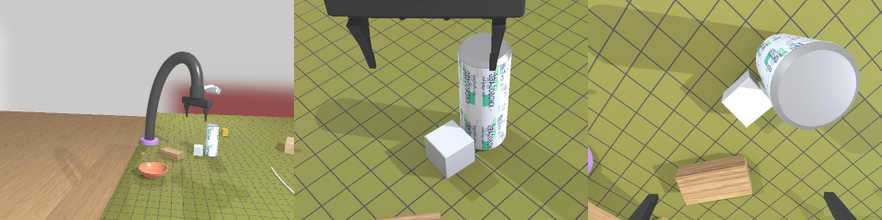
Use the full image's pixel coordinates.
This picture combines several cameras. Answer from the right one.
(1) tcp to the can at 807,80 along the approach axis, how far
(A) 0.041 meters
(B) 0.022 meters
Solution: (B) 0.022 meters
(2) Are you pointing at the can at 807,80 closely enough that the miss is under 0.035 meters?
(A) Yes
(B) No
Solution: (B) No
